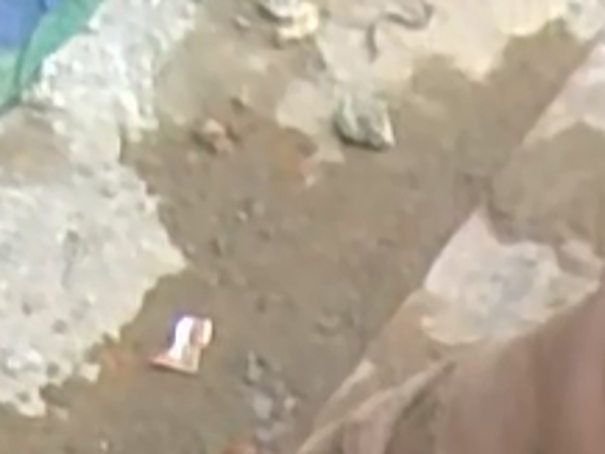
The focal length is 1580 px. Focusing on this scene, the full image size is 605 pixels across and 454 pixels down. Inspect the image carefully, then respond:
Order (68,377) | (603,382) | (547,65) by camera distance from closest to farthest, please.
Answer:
(603,382) → (68,377) → (547,65)

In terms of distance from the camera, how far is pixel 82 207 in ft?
2.462

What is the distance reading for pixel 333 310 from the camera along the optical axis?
2.386 ft

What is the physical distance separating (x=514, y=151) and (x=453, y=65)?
62mm

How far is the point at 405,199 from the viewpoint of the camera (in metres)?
0.770

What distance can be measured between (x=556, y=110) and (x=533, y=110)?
0.035 feet

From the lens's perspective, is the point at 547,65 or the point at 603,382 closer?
the point at 603,382

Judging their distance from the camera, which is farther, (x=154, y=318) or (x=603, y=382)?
(x=154, y=318)

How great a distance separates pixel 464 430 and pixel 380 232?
37.5 cm

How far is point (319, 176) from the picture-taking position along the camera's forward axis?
2.515 ft

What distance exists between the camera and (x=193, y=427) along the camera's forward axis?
2.273ft

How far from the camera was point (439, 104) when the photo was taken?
0.796 metres

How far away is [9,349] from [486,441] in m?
0.374

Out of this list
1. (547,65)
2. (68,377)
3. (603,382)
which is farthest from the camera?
(547,65)

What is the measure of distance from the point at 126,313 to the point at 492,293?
170 mm

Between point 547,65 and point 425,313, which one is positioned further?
point 547,65

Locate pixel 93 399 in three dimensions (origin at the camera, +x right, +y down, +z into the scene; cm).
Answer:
(-9.4, 7.7, 70.1)

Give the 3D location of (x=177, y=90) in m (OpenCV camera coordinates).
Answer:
(-0.063, -0.068, 0.788)

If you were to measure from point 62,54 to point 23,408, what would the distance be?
0.190 m

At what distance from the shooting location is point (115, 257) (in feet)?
2.414

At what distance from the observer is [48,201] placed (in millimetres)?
750

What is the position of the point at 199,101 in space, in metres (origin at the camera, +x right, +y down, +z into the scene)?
(-0.051, -0.062, 0.784)

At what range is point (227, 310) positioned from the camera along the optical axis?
72.4 centimetres
